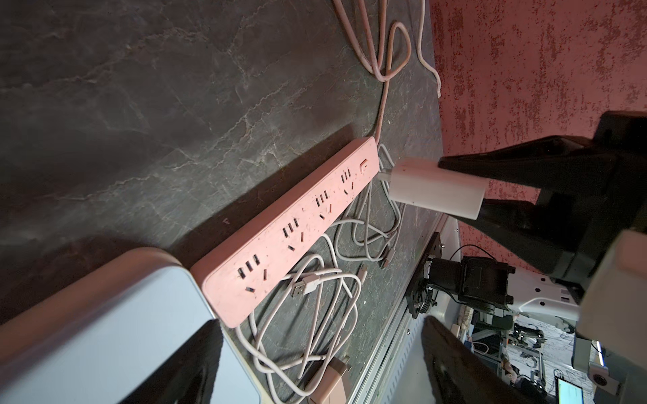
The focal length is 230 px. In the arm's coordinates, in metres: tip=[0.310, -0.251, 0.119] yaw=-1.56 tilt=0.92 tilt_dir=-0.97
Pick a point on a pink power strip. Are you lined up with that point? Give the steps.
Pink power strip: pixel (239, 272)
Going straight down, the gripper lands at: (232, 282)
Gap right in the picture ≈ 0.005 m
Gap up in the picture ≈ 0.005 m
Picture right, in the arm's axes = (cos(yaw), sin(yaw)) = (cos(-1.56), sin(-1.56)) = (0.011, -1.000)
Picture up, in the arm's axes = (-sin(yaw), cos(yaw)) = (1.000, 0.011)
Move = gap right × picture right + gap up × picture up = 0.005 × (0.011, -1.000) + 0.005 × (1.000, 0.011) = (0.005, -0.005) m
New position = tip + move = (0.310, -0.251) + (0.005, -0.005) = (0.315, -0.256) m
Length of the move = √(0.005² + (-0.005)²) = 0.007 m
Lined up (within 0.02 m)? 0.007 < 0.02, so yes
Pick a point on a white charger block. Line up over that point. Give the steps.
White charger block: pixel (434, 188)
Going straight down, the gripper lands at: (232, 282)
Gap right in the picture ≈ 0.098 m
Gap up in the picture ≈ 0.057 m
Picture right, in the arm's axes = (cos(yaw), sin(yaw)) = (cos(-1.56), sin(-1.56)) = (0.011, -1.000)
Picture up, in the arm's axes = (-sin(yaw), cos(yaw)) = (1.000, 0.011)
Move = gap right × picture right + gap up × picture up = 0.098 × (0.011, -1.000) + 0.057 × (1.000, 0.011) = (0.058, -0.097) m
New position = tip + move = (0.310, -0.251) + (0.058, -0.097) = (0.368, -0.348) m
Length of the move = √(0.058² + (-0.097)²) = 0.113 m
Lined up already (within 0.02 m)? 0.113 ≥ 0.02, so no
